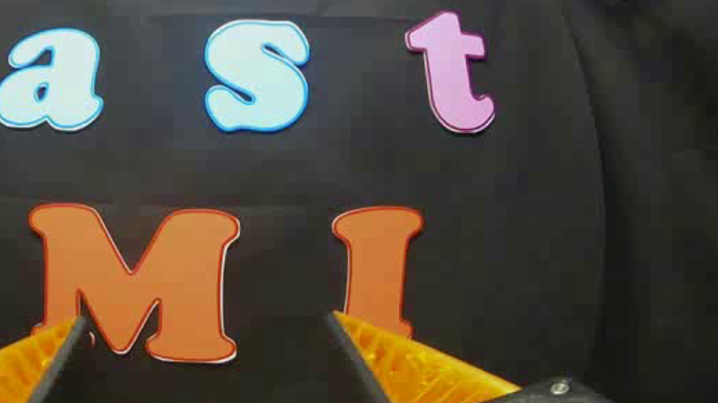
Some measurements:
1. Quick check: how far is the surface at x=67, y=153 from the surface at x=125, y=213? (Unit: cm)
16.5 cm
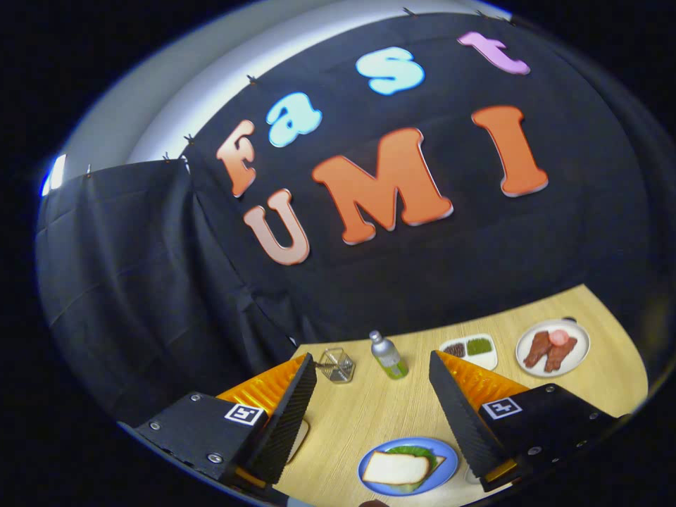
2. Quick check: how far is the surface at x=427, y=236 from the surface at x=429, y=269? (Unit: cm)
12.7 cm
